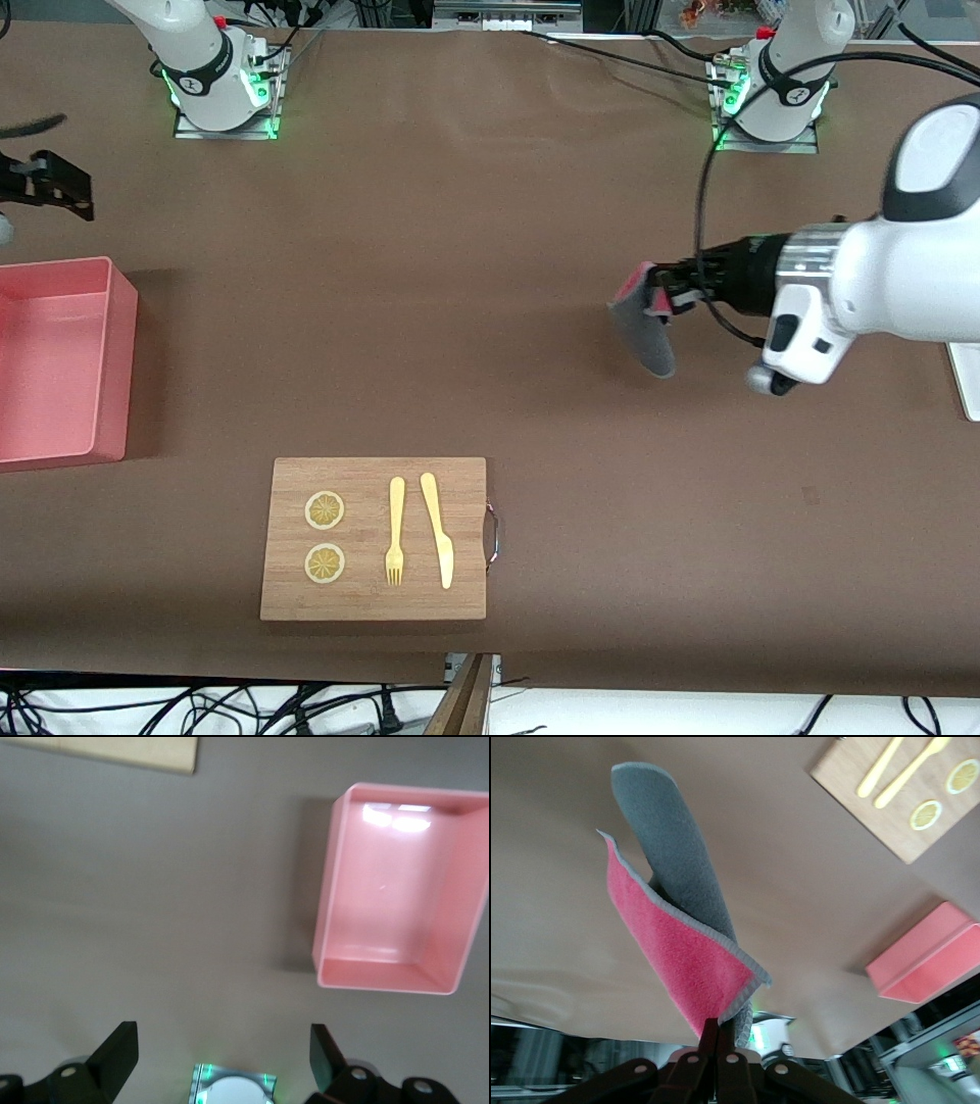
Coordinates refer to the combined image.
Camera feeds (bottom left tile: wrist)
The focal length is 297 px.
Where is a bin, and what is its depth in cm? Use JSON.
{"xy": [329, 912], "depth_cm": 47.7}
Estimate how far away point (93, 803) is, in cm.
51.3
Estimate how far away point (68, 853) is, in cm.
54.0
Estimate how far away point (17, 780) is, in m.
0.50
